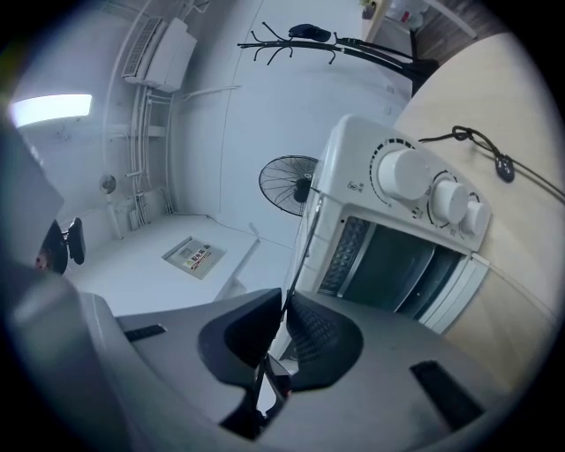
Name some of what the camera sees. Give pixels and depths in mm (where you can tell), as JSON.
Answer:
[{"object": "wire", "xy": [300, 267]}, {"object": "dark cable", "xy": [481, 143]}, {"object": "standing fan", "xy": [288, 183], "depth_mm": 1113}]

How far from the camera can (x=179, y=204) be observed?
1.858 meters

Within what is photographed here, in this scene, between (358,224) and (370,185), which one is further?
(358,224)

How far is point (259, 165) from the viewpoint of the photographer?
1452 mm

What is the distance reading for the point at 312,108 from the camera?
110.2 cm

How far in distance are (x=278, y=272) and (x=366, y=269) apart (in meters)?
1.115

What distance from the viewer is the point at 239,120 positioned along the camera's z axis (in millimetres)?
1275

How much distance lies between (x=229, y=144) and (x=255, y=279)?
1550mm

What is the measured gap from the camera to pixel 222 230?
5.628ft

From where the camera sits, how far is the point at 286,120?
120.4 cm

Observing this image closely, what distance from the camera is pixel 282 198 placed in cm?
116.0

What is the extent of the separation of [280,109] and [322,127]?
492 millimetres

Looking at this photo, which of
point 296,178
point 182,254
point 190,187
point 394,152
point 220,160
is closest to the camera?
point 394,152

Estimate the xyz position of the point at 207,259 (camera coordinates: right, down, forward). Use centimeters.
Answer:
(-79.6, 39.5, 127.0)

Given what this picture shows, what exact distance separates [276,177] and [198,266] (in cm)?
113.7

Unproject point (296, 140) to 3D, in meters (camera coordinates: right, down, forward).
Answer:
(0.136, -0.855, 1.273)

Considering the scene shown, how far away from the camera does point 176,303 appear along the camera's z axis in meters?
0.738

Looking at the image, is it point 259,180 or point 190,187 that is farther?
point 190,187
